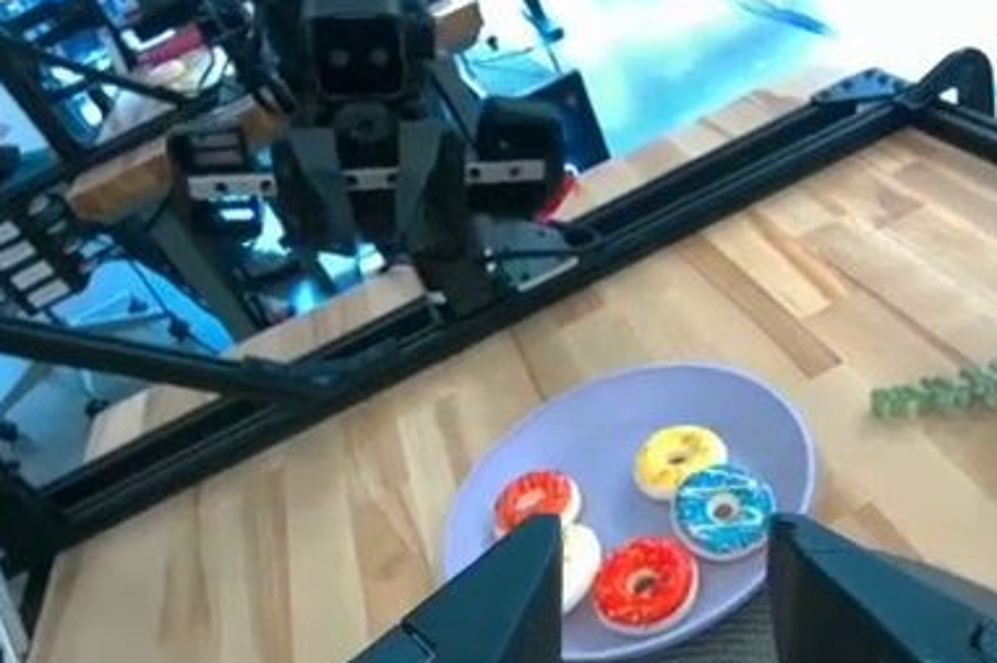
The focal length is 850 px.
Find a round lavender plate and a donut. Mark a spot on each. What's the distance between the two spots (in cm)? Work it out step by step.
Round lavender plate: pixel (580, 434), depth ~ 50.0 cm
Donut: pixel (685, 447), depth ~ 44.7 cm
Difference in the image plane ~ 5.6 cm
Depth difference = 50.0 - 44.7 = 5.3 cm
Distance = sqrt(difference in the image plane**2 + depth difference**2) = sqrt(5.6**2 + 5.3**2) = 7.7 cm
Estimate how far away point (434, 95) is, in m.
0.436
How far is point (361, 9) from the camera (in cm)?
38.9
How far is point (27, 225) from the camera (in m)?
1.539
